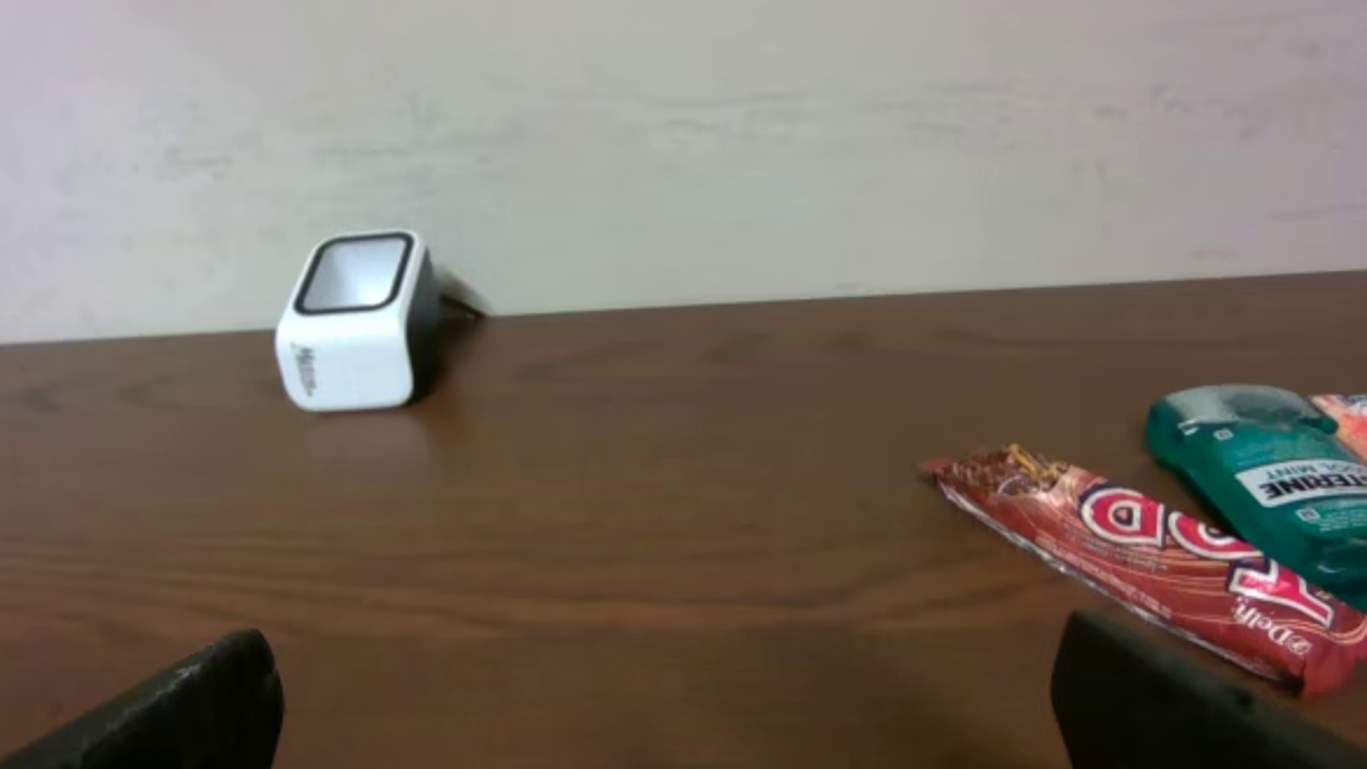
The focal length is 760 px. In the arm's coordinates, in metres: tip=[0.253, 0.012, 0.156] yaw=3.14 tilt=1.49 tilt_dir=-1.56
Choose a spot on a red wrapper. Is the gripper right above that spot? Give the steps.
Red wrapper: pixel (1192, 580)
Going straight down, the gripper lands: below the image
Error right in the image ≈ 0.190 m
Error up in the image ≈ 0.153 m
Image right, in the arm's axes = (cos(yaw), sin(yaw)) = (cos(3.14), sin(3.14)) = (-1.000, 0.002)
Image up, in the arm's axes = (-sin(yaw), cos(yaw)) = (-0.002, -1.000)
Move = error right · image right + error up · image up = 0.190 · (-1.000, 0.002) + 0.153 · (-0.002, -1.000) = (-0.190, -0.153) m
Target = tip + move = (0.253, 0.012) + (-0.190, -0.153) = (0.063, -0.141) m
Length of the move = √((-0.190)² + (-0.153)²) = 0.244 m
Lined up (within 0.02 m)? 0.244 ≥ 0.02, so no
